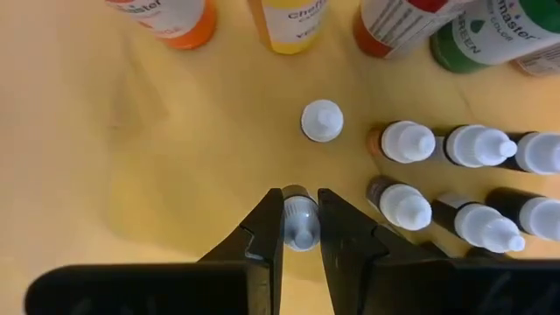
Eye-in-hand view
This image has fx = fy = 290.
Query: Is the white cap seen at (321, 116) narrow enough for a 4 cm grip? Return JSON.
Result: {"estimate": true}
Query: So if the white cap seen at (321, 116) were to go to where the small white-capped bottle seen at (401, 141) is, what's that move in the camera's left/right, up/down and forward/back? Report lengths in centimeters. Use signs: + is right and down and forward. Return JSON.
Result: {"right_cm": 3.1, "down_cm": 1.0, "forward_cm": 0.0}
